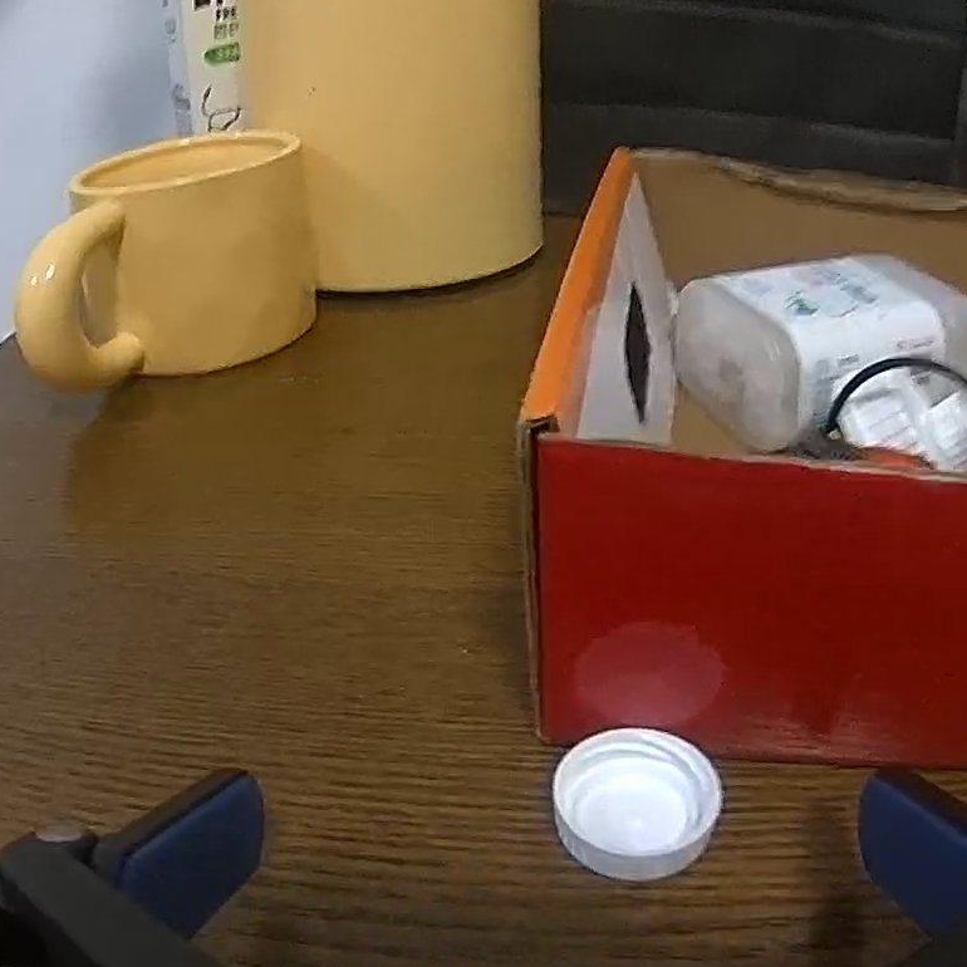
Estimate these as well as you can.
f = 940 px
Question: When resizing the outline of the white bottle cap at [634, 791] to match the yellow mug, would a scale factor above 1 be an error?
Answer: no

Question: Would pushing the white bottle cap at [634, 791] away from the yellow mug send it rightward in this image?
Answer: yes

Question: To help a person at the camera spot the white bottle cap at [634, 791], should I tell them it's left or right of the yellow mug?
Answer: right

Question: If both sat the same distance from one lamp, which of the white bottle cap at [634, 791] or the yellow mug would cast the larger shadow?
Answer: the yellow mug

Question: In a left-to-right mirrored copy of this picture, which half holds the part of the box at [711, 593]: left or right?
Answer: left

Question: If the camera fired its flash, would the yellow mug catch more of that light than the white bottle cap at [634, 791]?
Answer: no

